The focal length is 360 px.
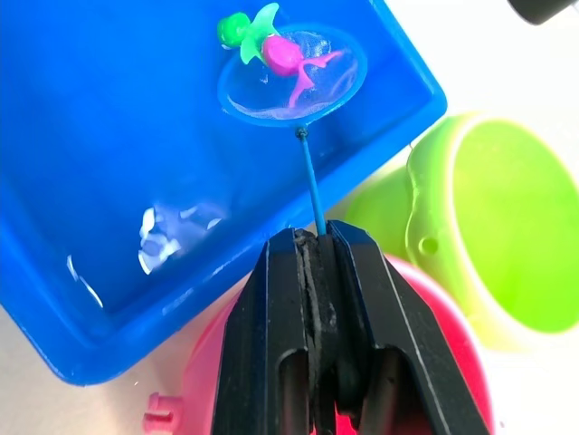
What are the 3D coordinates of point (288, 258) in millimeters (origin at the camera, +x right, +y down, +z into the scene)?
(0, 9, 74)

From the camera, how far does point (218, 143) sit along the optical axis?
7.72 inches

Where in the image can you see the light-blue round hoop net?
(262, 94)

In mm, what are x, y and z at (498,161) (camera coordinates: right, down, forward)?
(115, -29, 194)

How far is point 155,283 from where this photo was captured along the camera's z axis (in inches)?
6.49

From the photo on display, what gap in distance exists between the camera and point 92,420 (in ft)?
0.470

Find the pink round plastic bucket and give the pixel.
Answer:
(458, 346)

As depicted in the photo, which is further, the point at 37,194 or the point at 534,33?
the point at 534,33

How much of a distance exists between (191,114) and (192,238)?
6.9 cm

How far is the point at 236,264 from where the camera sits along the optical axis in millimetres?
124

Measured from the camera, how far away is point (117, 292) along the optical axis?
15.8 centimetres

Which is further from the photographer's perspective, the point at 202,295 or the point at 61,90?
the point at 61,90

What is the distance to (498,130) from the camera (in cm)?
17.8

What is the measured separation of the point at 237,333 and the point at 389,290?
0.028 metres

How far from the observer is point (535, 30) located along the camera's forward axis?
0.384m

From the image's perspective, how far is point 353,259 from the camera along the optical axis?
7.0 cm

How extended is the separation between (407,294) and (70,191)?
0.157 metres

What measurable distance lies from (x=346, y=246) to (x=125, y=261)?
12.5 cm
